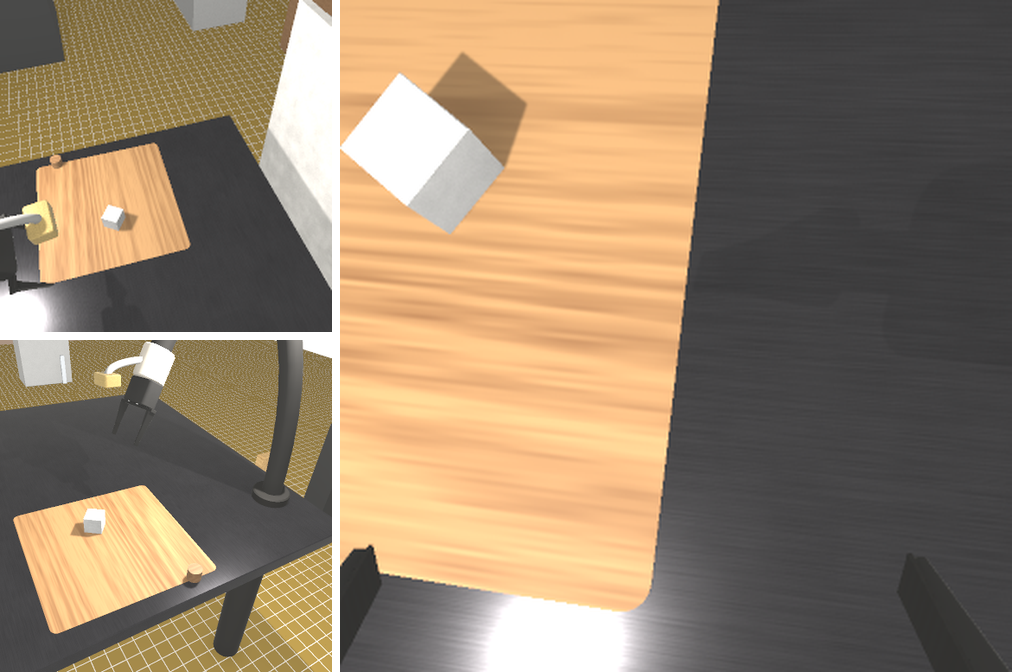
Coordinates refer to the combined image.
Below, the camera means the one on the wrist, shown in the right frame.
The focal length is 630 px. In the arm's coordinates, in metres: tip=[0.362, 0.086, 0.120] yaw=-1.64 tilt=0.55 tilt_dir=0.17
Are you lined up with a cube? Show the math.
Cube: pixel (422, 154)
Spot straight below the gripper: (691, 493)
Gap right in the image ≈ -0.096 m
Gap up in the image ≈ 0.123 m
Image right, in the arm's axes = (cos(yaw), sin(yaw)) = (cos(-1.64), sin(-1.64)) = (-0.069, -0.998)
Image up, in the arm's axes = (-sin(yaw), cos(yaw)) = (0.998, -0.069)
Move = gap right × image right + gap up × image up = -0.096 × (-0.069, -0.998) + 0.123 × (0.998, -0.069) = (0.129, 0.087) m
Goal = tip + move = (0.362, 0.086) + (0.129, 0.087) = (0.491, 0.173) m
Length of the move = √(0.129² + 0.087²) = 0.156 m
Lined up (within 0.02 m)? 0.156 ≥ 0.02, so no
